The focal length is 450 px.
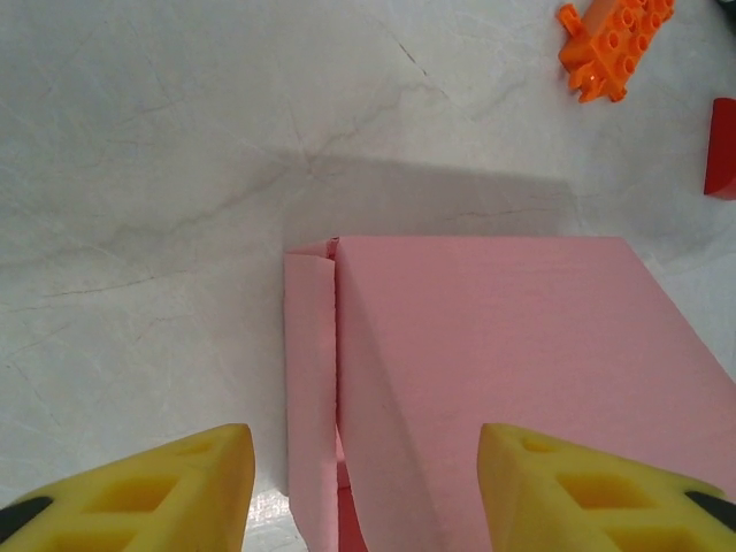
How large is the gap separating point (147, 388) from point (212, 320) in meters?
0.031

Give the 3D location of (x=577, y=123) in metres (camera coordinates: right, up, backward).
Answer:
(0.116, 0.083, -0.240)

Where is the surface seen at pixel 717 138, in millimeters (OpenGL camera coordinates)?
(234, 91, -294)

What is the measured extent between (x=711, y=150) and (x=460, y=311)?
0.273 metres

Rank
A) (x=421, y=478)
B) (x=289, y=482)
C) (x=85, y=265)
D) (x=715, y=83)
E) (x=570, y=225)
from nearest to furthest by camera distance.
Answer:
(x=421, y=478), (x=85, y=265), (x=289, y=482), (x=570, y=225), (x=715, y=83)

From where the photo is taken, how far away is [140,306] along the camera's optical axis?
0.499 feet

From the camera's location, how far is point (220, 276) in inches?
6.42

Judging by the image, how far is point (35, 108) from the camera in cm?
13.5

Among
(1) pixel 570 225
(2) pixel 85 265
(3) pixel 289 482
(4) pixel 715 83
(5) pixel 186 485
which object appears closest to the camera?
(5) pixel 186 485

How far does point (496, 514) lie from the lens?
0.082 m

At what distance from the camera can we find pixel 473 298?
0.473ft

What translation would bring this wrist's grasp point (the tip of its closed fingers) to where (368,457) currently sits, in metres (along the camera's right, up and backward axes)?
(0.001, -0.016, -0.035)

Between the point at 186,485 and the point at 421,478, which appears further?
the point at 421,478

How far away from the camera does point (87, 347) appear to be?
14.6 centimetres

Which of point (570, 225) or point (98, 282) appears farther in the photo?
point (570, 225)

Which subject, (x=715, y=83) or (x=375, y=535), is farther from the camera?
(x=715, y=83)

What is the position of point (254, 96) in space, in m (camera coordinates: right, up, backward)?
(-0.039, 0.066, -0.164)

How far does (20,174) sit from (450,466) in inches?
5.84

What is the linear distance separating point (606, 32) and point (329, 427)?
0.221 meters

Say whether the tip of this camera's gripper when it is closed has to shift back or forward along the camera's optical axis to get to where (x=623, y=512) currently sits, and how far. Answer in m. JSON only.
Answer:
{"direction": "back", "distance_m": 0.035}

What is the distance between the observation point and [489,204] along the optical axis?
8.53 inches

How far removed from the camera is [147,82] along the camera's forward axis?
0.148 metres

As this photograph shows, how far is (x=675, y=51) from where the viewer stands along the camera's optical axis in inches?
10.77

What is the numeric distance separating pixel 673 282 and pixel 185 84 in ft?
1.000

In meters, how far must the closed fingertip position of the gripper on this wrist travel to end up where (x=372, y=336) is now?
0.036

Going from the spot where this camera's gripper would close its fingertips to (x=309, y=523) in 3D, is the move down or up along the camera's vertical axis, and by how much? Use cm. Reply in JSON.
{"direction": "down", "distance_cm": 4.9}

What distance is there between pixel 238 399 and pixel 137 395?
35 millimetres
